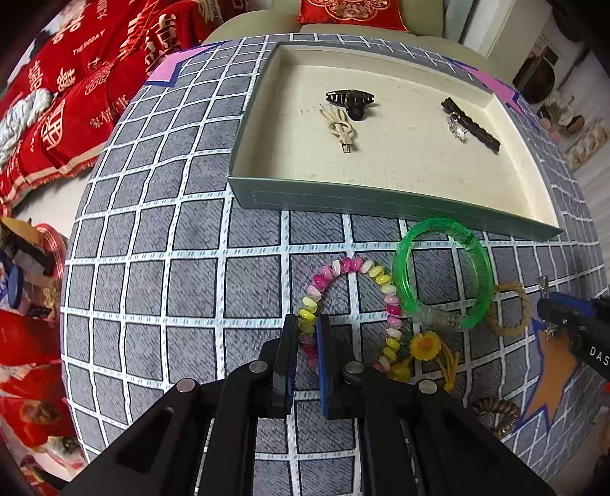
the spot at pixel (284, 105) depth estimate	17.7 centimetres.
range to the spot at pixel (355, 223)	14.9 centimetres.
3D dist the spot at pixel (198, 239) to the spot at pixel (178, 288)	3.5 centimetres.
distance from camera to the spot at pixel (178, 288)	13.5 centimetres.
